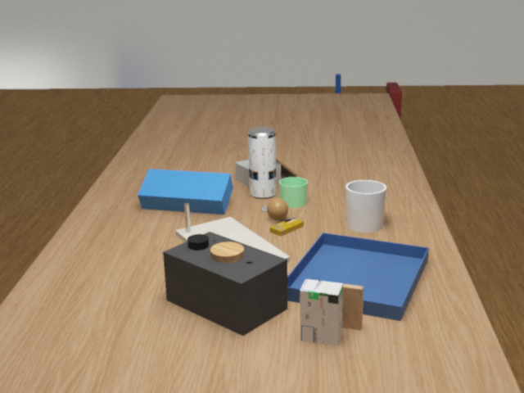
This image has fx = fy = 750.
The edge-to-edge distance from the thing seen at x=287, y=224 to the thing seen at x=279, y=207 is 0.013 metres.
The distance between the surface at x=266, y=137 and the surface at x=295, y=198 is 0.129 metres.
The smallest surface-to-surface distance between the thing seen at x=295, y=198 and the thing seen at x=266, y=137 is 0.022 metres.
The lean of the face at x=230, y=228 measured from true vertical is 90 degrees.
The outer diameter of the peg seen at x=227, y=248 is 0.047 metres.
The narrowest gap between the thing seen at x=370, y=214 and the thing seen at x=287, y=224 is 0.076 metres.
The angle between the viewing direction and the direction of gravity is 69 degrees.
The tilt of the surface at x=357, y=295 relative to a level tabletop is 89 degrees.
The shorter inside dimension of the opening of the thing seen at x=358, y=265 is 0.174 metres.
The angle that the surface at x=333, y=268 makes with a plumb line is 90 degrees.
